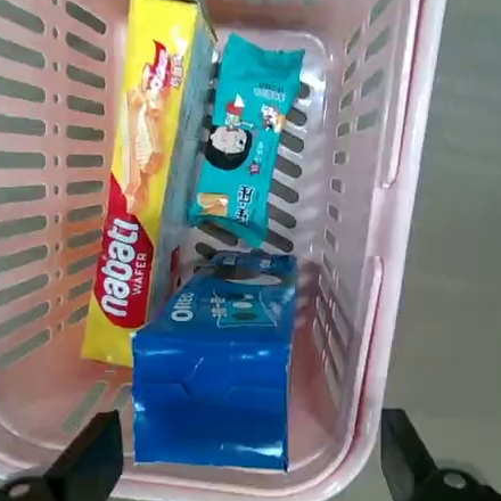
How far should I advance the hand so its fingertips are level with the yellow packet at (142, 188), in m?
0.079 m
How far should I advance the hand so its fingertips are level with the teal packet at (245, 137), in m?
0.135 m
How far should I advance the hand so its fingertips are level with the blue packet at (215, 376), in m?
0.007 m
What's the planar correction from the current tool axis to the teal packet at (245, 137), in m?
Left: 0.013 m / up: 0.116 m
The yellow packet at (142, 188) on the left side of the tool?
Yes
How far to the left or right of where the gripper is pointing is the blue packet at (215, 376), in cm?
Left: 1.5 cm
